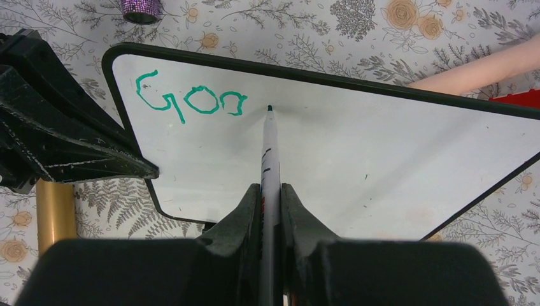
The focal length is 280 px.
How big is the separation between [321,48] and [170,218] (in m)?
0.267

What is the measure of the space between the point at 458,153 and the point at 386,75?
6.91 inches

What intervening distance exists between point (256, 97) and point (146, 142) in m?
0.101

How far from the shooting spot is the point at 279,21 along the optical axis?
1.086 feet

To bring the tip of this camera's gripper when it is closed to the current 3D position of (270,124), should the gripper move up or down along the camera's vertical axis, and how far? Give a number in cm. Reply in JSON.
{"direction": "up", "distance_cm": 3.7}

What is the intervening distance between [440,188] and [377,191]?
0.166 ft

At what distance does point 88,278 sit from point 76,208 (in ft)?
1.197

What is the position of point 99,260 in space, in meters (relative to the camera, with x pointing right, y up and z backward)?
(-0.021, -0.012, -0.033)

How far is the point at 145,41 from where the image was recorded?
323 mm

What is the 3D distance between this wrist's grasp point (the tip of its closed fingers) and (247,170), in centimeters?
8.5

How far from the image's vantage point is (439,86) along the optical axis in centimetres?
31.4

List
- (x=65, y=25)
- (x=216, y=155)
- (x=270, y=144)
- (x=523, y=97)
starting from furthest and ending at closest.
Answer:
(x=65, y=25)
(x=523, y=97)
(x=216, y=155)
(x=270, y=144)

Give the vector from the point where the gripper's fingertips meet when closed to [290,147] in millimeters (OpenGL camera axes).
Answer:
(14, 25, -56)

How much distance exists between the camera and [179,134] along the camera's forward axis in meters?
0.204

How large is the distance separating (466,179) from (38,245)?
1.379 feet

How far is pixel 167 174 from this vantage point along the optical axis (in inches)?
9.64

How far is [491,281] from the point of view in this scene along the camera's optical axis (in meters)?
0.031

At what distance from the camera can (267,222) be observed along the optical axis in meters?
0.110

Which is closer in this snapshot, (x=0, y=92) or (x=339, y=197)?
(x=0, y=92)

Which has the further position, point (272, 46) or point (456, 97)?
point (272, 46)

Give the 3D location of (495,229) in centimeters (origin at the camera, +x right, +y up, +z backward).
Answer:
(29.2, -9.5, -35.6)

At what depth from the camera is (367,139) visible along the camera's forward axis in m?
0.192

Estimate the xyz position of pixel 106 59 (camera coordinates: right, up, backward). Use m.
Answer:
(-0.097, 0.056, -0.159)

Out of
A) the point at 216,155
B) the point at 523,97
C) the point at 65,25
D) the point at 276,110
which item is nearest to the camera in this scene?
the point at 276,110

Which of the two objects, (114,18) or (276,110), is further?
(114,18)

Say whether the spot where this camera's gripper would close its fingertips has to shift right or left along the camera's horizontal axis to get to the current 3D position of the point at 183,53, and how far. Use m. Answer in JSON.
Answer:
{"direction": "left", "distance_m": 0.049}

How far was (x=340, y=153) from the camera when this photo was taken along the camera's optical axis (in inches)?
8.12
